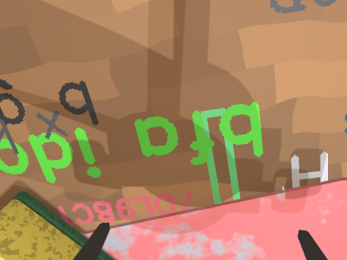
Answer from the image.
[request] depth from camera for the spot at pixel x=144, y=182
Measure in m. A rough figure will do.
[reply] About 0.16 m.
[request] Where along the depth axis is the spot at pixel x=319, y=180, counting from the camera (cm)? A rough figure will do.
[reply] About 15 cm.
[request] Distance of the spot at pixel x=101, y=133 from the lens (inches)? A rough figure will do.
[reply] About 6 in.
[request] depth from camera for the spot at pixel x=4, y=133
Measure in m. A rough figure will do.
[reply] About 0.16 m.
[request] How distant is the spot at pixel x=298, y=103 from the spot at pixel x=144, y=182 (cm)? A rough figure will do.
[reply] About 9 cm.
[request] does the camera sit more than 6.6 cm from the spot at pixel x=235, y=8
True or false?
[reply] True.
